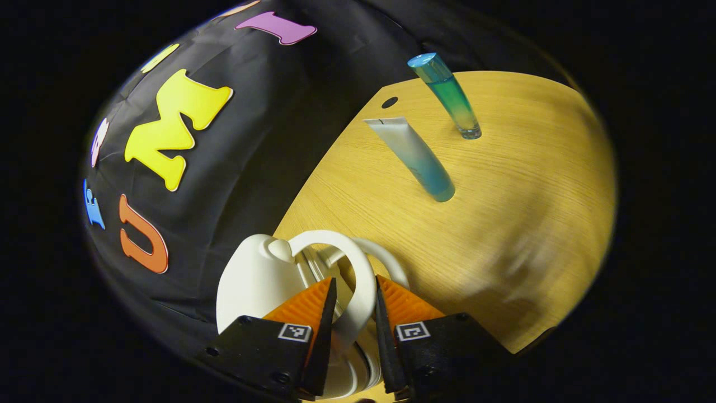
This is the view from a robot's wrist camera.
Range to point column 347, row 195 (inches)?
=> Roughly 14.5 inches.
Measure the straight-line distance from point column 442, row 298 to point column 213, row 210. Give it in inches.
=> About 23.5 inches apart.
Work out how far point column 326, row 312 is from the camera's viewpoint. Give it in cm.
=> It's 8.7 centimeters away.
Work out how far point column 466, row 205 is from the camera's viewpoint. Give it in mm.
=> It's about 181 millimeters away.
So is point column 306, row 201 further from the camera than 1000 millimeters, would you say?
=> No.
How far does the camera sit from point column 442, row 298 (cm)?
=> Roughly 14.6 centimeters from the viewpoint.
